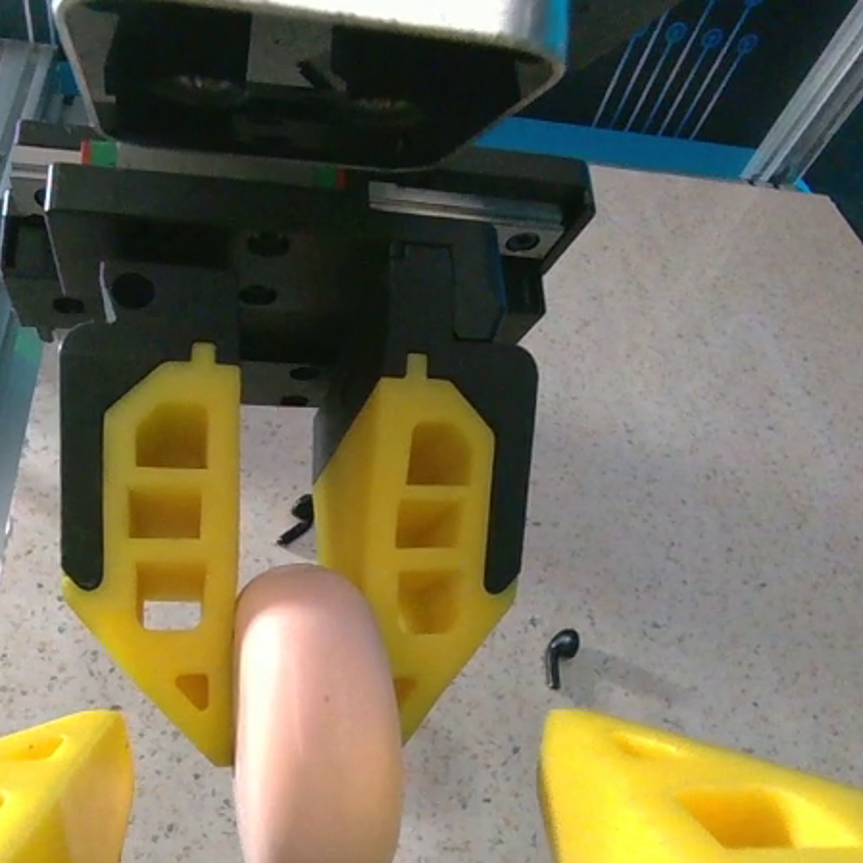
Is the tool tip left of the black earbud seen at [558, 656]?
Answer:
yes
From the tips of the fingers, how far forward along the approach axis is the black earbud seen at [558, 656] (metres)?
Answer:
0.241
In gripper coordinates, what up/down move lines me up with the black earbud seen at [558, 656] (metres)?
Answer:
down: 0.190
